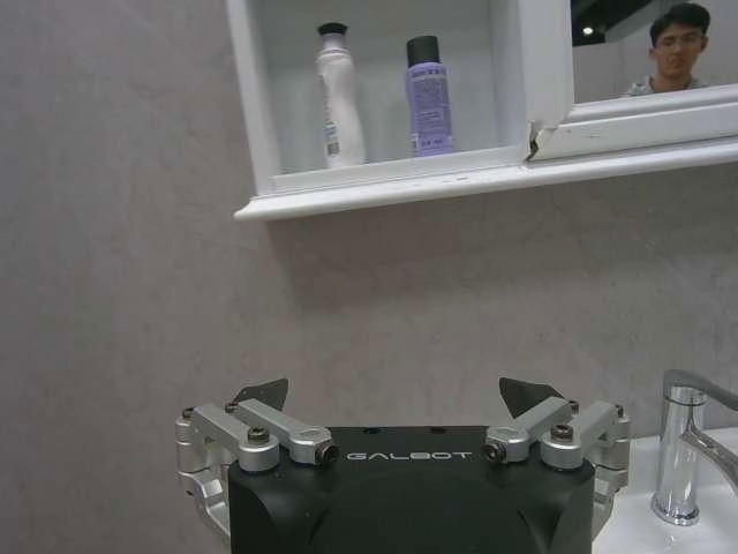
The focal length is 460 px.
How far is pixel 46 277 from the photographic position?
57.9cm

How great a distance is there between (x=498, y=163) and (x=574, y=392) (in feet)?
1.155

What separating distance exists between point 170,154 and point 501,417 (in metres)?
0.554

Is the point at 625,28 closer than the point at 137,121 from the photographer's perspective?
Yes

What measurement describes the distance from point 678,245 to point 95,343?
780 millimetres

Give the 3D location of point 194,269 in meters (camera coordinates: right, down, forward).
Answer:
(-0.228, -0.017, 0.581)

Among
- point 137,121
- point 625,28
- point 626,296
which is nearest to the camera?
point 625,28

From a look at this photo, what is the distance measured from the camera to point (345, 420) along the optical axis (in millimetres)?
621

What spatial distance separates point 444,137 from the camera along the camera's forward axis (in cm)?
47.6

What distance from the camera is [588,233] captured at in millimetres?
583

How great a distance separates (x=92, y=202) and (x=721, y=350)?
2.804ft

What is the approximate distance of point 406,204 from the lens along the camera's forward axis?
56.9 cm

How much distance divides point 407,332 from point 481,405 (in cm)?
14.7

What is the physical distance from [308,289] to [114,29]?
0.383m

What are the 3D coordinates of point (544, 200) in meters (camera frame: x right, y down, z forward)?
(0.219, -0.104, 0.574)

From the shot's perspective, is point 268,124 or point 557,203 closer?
point 268,124

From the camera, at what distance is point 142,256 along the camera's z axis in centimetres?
57.7

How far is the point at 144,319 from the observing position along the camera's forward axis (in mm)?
591

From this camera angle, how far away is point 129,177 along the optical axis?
0.560 m

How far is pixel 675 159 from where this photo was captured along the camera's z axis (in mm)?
452

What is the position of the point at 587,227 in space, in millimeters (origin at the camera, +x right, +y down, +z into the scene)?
(278, -70, 581)

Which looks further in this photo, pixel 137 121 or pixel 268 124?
pixel 137 121

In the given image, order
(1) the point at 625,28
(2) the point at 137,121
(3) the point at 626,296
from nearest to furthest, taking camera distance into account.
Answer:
(1) the point at 625,28 → (2) the point at 137,121 → (3) the point at 626,296
